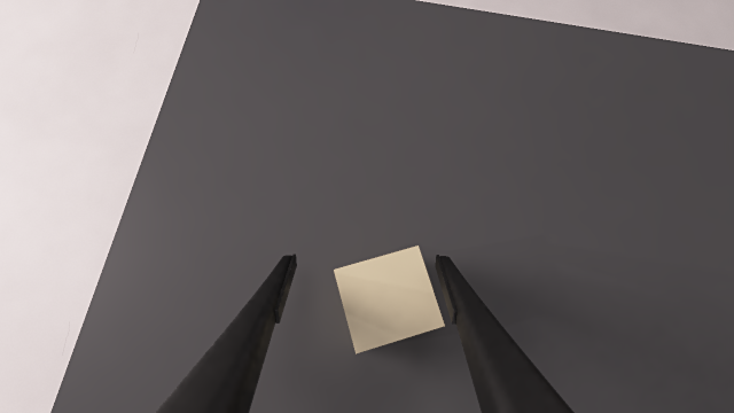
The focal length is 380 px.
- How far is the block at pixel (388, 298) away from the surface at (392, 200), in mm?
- 71 millimeters.
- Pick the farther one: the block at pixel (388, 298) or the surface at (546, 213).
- The surface at (546, 213).
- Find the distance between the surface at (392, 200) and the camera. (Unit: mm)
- 229 millimeters.
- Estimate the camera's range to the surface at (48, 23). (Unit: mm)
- 258 millimeters.
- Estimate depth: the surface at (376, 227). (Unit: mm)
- 224 millimeters.
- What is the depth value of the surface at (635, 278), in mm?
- 220 millimeters.
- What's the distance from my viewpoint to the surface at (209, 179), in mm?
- 229 millimeters.
